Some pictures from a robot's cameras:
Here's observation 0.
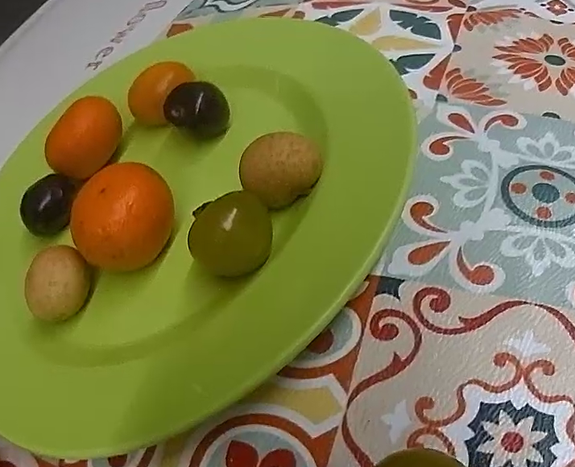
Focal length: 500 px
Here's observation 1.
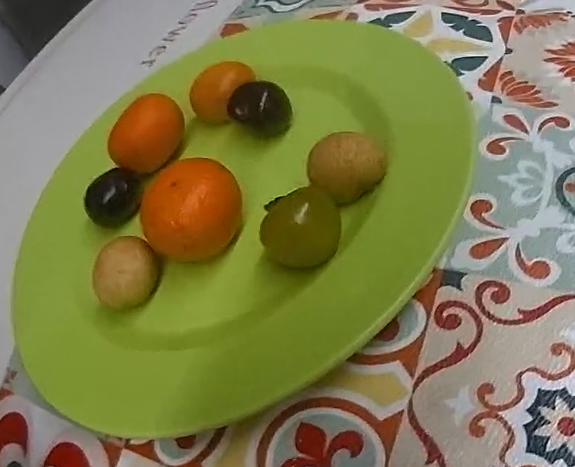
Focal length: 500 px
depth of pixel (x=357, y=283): 15 centimeters.
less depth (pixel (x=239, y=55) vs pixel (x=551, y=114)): Pixel (x=551, y=114).
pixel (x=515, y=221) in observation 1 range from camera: 17 centimeters.
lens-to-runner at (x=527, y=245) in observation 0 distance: 15 centimeters.
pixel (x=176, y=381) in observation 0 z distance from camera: 14 centimeters.
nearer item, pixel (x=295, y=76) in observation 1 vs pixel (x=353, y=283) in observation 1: Pixel (x=353, y=283) in observation 1.
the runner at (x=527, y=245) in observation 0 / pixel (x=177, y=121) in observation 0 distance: 15 centimeters.
